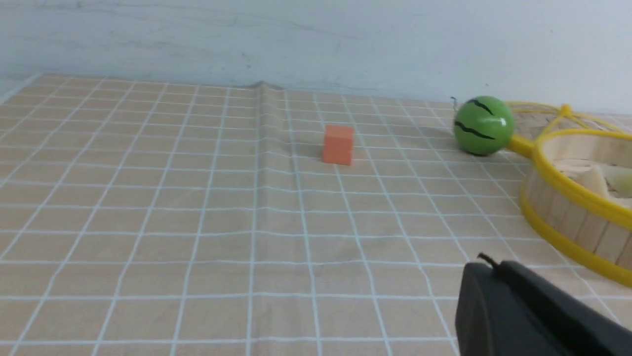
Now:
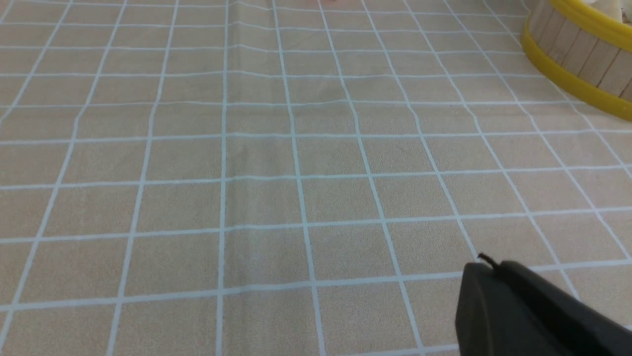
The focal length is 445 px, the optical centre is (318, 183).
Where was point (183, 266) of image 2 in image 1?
out of view
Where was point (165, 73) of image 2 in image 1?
[200, 232]
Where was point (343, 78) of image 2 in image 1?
[359, 238]
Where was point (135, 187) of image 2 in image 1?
[168, 345]
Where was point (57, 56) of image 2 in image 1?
[107, 215]
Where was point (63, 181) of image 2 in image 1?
[104, 337]
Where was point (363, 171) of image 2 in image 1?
[380, 334]
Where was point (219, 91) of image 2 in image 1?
[247, 250]
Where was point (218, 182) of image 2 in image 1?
[244, 342]
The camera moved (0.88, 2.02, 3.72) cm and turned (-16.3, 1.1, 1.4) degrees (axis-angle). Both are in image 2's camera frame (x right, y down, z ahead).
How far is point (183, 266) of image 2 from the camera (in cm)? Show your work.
Match in image 1: out of view, so can't triangulate
Estimated depth ≈ 23.6 cm
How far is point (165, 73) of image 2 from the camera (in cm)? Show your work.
Match in image 1: (200, 232)
Lens distortion: small
Corrected for the turn = (200, 232) rotated by (16.3, -1.1, -1.4) degrees = (189, 107)
Parallax in y = 107 - 73 = 34 px
Pixels from centre = 107 - 183 = -76 px
Depth = (focal length · move down - pixels from centre · move ahead) / parallax = (445 · 2.02 - (-76) · 3.72) / 34 = (898.9 - (-282.72)) / 34 = 1181.62 / 34 = 34.8 cm
